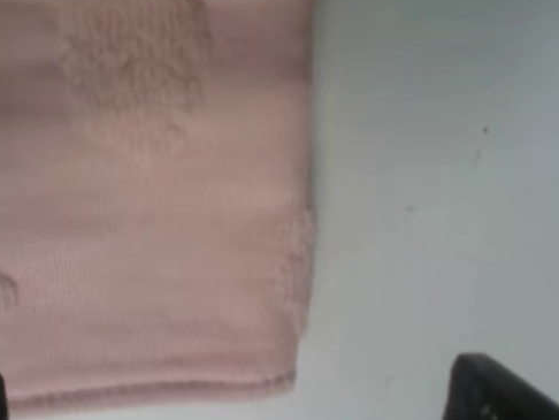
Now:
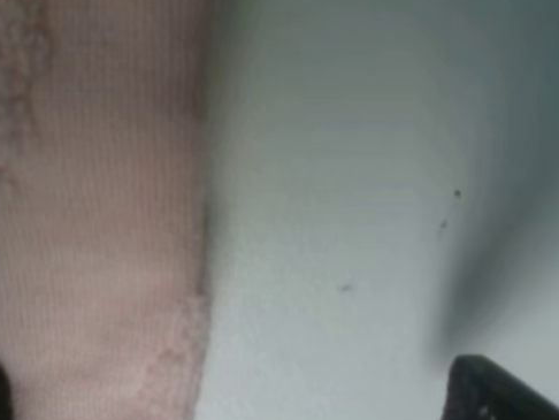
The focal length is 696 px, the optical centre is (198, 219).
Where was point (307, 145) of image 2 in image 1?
[377, 101]
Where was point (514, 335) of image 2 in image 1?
[539, 236]
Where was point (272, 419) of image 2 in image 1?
[361, 314]
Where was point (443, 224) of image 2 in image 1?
[478, 153]
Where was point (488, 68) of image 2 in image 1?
[500, 37]
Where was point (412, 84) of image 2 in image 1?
[448, 52]
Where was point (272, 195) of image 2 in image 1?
[354, 139]
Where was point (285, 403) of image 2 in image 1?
[370, 300]
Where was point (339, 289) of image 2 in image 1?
[406, 207]
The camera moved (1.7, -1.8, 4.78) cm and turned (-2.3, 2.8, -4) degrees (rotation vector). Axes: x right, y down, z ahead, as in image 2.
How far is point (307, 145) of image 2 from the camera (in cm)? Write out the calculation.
Match in image 1: (377, 101)
Lens distortion: small
Without the rotation = (377, 101) rotated by (2.3, -2.8, 4) degrees = (351, 85)
Disparity in y = 85 - 145 = -60 px
Pixels from centre = 85 - 219 = -134 px
Depth = (focal length × move down - pixels from centre × move ahead) / disparity = (696 × (-1.8) - (-134) × 4.78) / (-60) = (-1252.8 - (-640.52)) / (-60) = -612.28 / (-60) = 10.2 cm
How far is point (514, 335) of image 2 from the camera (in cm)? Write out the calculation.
Match in image 1: (539, 236)
Lens distortion: small
Without the rotation = (539, 236) rotated by (2.3, -2.8, 4) degrees = (497, 230)
Disparity in y = 230 - 335 = -105 px
Pixels from centre = 230 - 219 = 11 px
Depth = (focal length × move down - pixels from centre × move ahead) / disparity = (696 × (-1.8) - 11 × 4.78) / (-105) = (-1252.8 - 52.58) / (-105) = -1305.38 / (-105) = 12.4 cm
